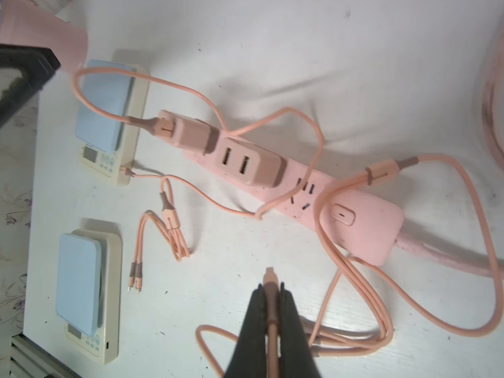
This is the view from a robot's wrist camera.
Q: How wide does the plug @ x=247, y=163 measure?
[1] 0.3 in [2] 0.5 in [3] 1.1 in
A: 3
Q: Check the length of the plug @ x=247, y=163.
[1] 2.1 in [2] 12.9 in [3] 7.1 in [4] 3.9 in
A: 1
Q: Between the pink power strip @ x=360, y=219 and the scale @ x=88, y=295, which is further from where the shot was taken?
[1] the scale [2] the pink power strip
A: 1
